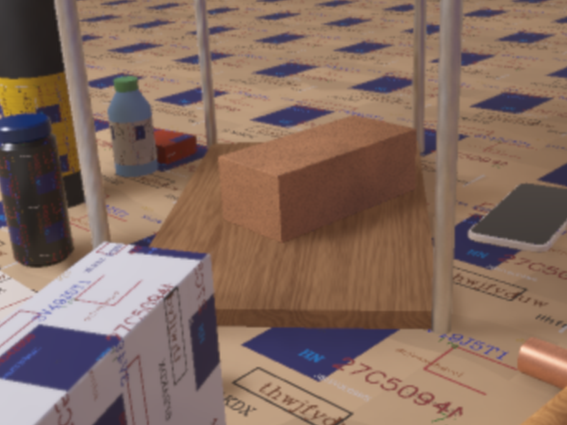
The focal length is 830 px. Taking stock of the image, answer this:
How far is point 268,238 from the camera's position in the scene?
807 mm

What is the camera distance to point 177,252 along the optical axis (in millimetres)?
428

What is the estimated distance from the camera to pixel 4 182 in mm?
776

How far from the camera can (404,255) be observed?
2.482 ft

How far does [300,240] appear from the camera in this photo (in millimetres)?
799

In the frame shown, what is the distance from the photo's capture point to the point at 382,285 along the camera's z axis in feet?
2.308
